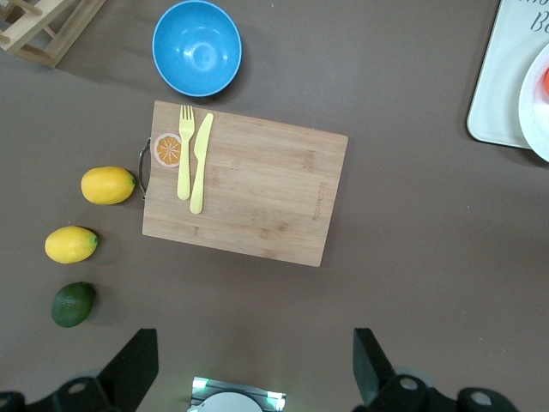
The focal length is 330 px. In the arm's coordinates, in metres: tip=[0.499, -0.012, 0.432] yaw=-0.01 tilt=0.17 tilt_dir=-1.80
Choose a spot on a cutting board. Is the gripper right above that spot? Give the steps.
Cutting board: at (271, 180)
Where the gripper would land: (280, 183)
Error right in the picture ≈ -0.015 m
Error up in the picture ≈ 0.006 m
Picture right, in the arm's axes = (cos(yaw), sin(yaw)) = (cos(-0.01), sin(-0.01)) = (1.000, -0.010)
Picture up, in the arm's axes = (-sin(yaw), cos(yaw)) = (0.010, 1.000)
Move = error right * picture right + error up * picture up = -0.015 * (1.000, -0.010) + 0.006 * (0.010, 1.000) = (-0.015, 0.006) m
Target = tip + move = (0.499, -0.012) + (-0.015, 0.006) = (0.484, -0.006) m
Length of the move = sqrt((-0.015)^2 + 0.006^2) = 0.016 m
Lined up (within 0.02 m)? 0.016 < 0.02, so yes
